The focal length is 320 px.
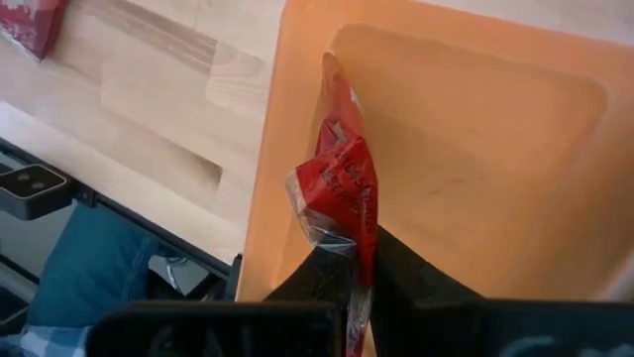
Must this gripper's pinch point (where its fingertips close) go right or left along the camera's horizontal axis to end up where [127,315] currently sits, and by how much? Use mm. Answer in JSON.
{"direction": "left", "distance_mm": 32}

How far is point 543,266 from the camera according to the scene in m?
0.218

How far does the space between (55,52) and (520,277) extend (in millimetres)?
419

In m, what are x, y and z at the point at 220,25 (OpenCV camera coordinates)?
(-0.070, -0.111, 0.230)

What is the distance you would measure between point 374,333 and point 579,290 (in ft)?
0.711

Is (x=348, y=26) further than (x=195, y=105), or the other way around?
(x=195, y=105)

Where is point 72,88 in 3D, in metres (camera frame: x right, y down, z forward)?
(-0.222, -0.083, 0.288)

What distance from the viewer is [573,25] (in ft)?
0.569

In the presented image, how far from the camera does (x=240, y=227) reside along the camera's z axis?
0.283m

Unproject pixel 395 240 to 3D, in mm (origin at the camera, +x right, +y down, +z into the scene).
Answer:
(22, 17, 89)

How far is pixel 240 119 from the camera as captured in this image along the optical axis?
0.816 ft

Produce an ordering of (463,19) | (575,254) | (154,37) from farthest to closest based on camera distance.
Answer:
(154,37) > (575,254) > (463,19)

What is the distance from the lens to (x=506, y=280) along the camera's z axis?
0.749 ft

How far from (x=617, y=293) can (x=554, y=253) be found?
46 millimetres

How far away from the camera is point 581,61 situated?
17.8 centimetres

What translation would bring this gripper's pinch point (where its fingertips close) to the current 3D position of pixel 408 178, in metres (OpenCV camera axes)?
(0.054, -0.019, 0.117)

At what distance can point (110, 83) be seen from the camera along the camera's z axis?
10.78 inches

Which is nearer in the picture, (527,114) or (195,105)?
(527,114)

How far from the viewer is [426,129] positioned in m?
0.212

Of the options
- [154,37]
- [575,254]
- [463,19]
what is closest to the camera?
[463,19]

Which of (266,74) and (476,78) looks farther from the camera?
(266,74)

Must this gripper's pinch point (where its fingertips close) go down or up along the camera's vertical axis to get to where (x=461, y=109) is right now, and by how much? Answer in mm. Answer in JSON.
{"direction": "up", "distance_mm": 63}

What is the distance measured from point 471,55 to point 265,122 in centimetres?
14.5

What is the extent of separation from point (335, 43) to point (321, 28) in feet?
0.044

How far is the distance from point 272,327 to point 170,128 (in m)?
0.270

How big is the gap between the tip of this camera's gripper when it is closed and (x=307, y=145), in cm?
13.9

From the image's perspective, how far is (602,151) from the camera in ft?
0.616
